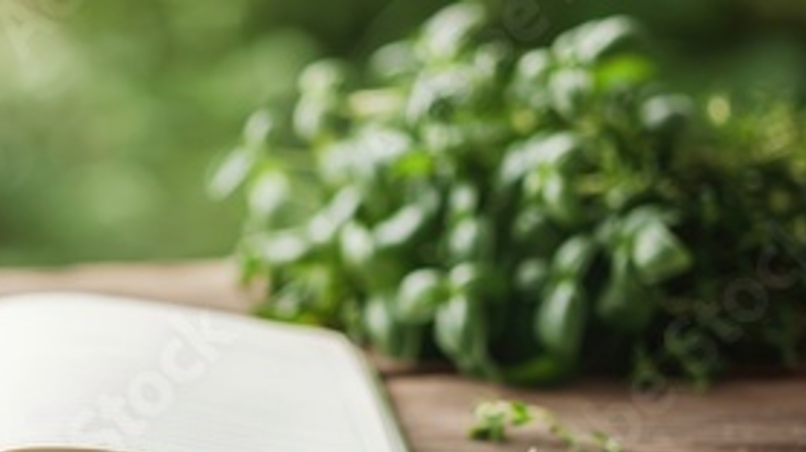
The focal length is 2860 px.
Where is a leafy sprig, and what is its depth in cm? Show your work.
Position in the image: (532, 415)
Edges: (474, 412), (621, 444)
Apparent span = √((621 − 474)² + (444 − 412)²) = 150 px
True span ≈ 4.6 cm
Depth = focal length × true span / apparent span = 2860 × 4.6 / 150 = 87.7 cm
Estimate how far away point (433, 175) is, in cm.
93.5
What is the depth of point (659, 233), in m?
0.893
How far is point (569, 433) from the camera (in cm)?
87.1
